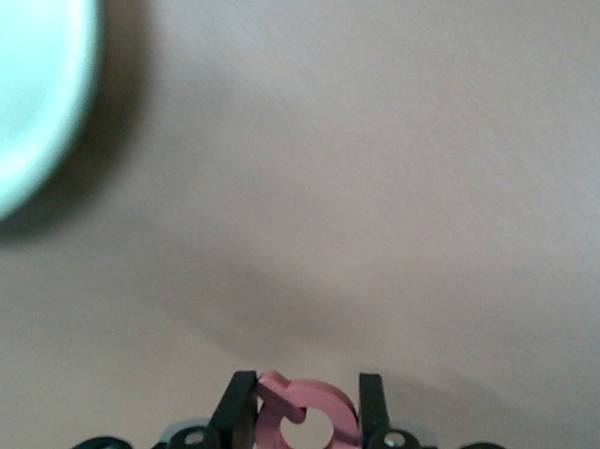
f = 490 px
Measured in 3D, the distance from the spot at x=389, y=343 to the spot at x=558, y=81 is 5 inches.
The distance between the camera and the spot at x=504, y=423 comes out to 8 inches.
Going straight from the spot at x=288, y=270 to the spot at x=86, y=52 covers 5 inches.
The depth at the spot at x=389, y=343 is 9 inches.
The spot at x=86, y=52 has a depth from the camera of 8 inches.
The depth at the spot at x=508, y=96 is 8 inches.
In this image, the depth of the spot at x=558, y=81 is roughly 7 inches.
